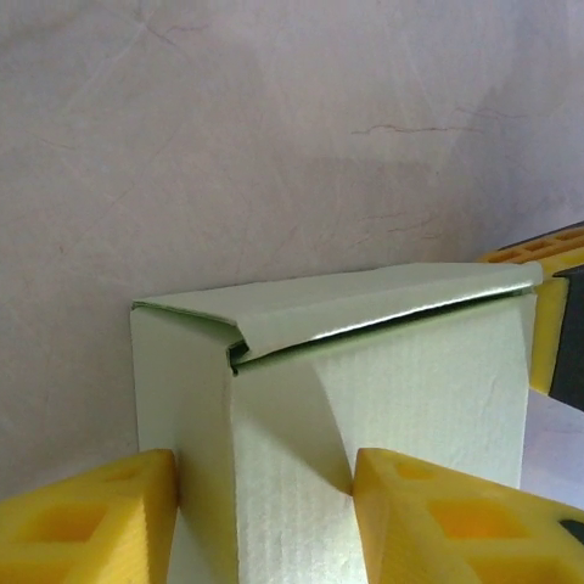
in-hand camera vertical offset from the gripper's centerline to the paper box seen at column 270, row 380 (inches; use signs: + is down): -0.9
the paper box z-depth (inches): 3.2
